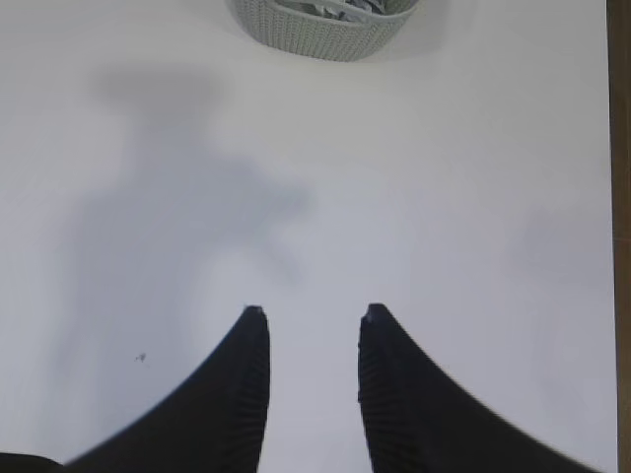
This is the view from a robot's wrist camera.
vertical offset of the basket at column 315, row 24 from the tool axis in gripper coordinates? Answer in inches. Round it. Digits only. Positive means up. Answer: 2
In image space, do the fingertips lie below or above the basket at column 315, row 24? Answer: below
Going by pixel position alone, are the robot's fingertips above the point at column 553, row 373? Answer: yes
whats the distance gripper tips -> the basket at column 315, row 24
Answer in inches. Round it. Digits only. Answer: 11
